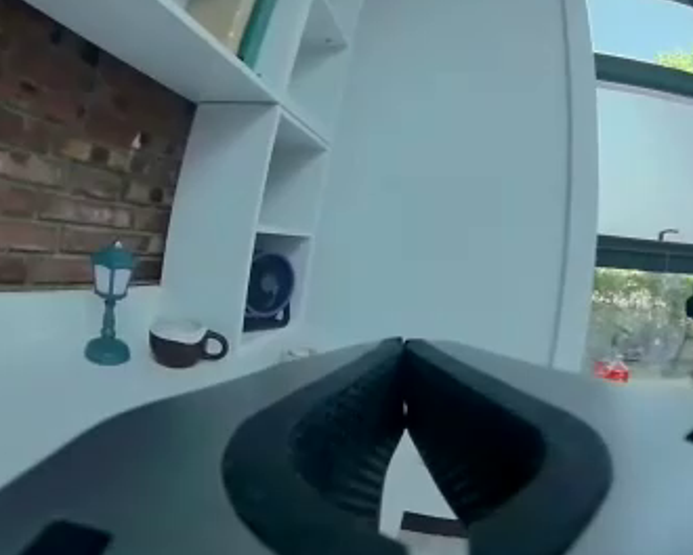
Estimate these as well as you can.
The fan at (274, 286) sits 0.774 m from the camera.
The spot at pixel (517, 326) sits 0.880 m from the camera.
The spot at pixel (612, 295) sits 1.103 m from the camera.
The spot at pixel (200, 362) sits 0.594 m from the camera.
